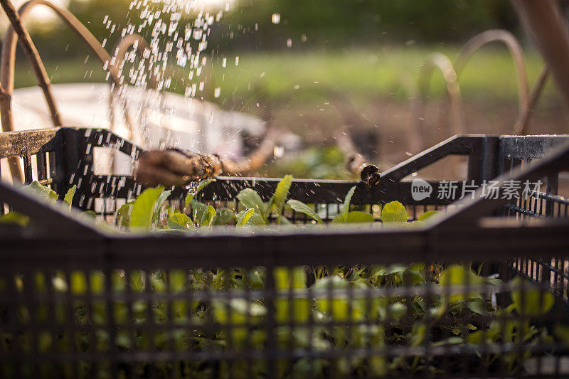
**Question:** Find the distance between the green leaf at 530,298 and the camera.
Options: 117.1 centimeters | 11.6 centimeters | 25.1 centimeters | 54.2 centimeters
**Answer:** 54.2 centimeters

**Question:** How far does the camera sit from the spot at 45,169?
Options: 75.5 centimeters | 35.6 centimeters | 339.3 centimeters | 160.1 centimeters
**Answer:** 75.5 centimeters

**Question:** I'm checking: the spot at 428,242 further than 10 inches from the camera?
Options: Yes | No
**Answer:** Yes

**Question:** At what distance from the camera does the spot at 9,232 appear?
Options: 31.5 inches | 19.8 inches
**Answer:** 19.8 inches

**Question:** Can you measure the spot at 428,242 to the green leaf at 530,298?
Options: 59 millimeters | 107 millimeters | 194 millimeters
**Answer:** 107 millimeters

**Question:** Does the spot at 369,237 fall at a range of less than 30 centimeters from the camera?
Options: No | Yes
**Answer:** No

